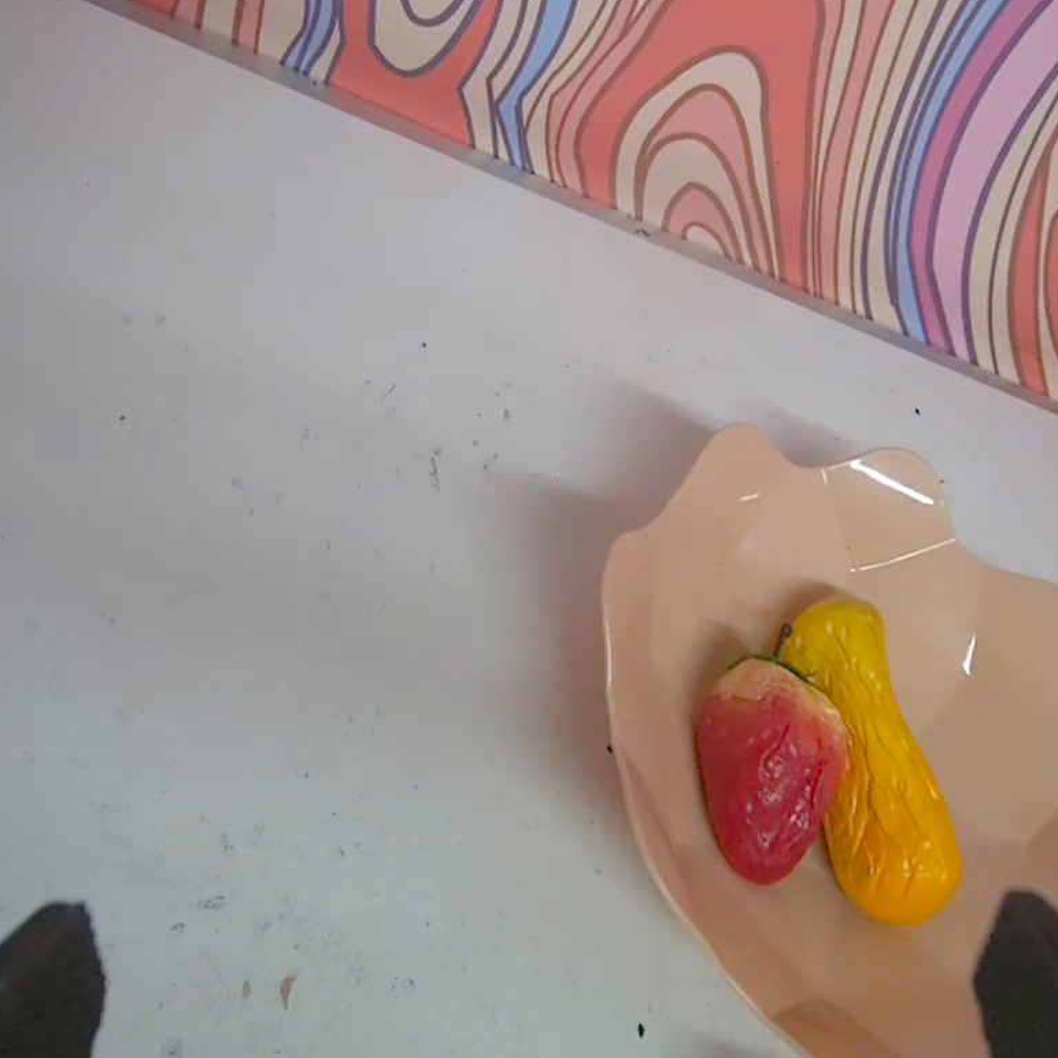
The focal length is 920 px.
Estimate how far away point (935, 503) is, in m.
0.43
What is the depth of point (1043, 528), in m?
0.54
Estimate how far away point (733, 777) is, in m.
0.34
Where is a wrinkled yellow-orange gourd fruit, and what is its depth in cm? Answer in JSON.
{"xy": [895, 858], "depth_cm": 34.2}
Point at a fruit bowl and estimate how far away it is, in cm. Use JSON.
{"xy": [768, 533], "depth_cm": 42.2}
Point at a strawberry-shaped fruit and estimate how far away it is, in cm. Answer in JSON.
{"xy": [768, 733], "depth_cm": 34.1}
